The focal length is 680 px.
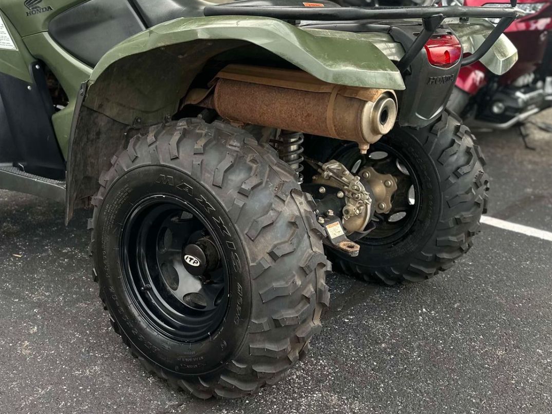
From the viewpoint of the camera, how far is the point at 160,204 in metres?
2.33

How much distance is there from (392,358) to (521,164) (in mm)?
3690

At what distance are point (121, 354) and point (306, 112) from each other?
1.21 m

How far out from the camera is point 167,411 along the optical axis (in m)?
2.34

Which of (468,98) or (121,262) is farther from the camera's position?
(468,98)

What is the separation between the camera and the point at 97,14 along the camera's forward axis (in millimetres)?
2861

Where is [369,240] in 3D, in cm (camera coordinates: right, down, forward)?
(44, 16, 336)

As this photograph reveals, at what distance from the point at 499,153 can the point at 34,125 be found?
14.6ft

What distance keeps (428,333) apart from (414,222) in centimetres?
50

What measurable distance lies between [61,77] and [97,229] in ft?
3.16

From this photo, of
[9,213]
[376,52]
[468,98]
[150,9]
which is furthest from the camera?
[468,98]

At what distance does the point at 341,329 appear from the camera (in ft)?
9.92

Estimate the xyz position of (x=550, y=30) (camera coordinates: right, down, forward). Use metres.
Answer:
(2.15, -1.40, 5.66)

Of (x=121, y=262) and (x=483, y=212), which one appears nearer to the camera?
(x=121, y=262)

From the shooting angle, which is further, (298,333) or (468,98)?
(468,98)

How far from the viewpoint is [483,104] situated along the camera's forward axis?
5.77 metres

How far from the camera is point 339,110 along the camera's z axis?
2.14 meters

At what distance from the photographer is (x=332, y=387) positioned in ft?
8.48

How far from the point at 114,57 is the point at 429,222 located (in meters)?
1.61

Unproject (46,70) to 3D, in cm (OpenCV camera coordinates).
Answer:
(-110, -65, 315)

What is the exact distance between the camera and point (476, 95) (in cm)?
570

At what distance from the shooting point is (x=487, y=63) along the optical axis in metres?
3.01

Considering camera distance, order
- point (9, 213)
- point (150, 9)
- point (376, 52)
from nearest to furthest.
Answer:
point (376, 52)
point (150, 9)
point (9, 213)
